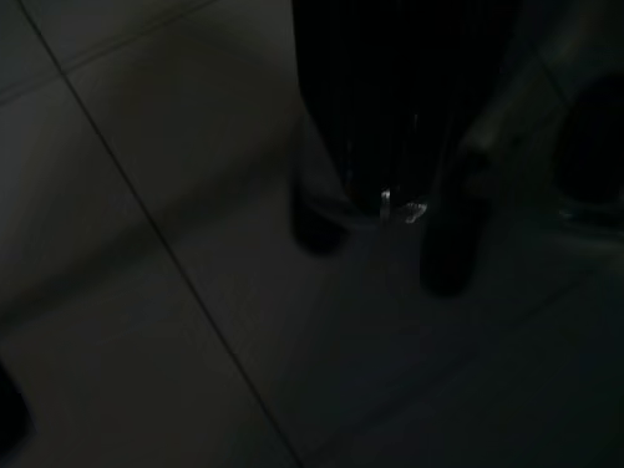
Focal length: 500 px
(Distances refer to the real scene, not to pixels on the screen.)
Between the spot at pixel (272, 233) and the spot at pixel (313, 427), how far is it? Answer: about 25 cm
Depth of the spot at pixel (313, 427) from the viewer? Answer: about 60 cm
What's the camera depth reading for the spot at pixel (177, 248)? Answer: about 61 cm
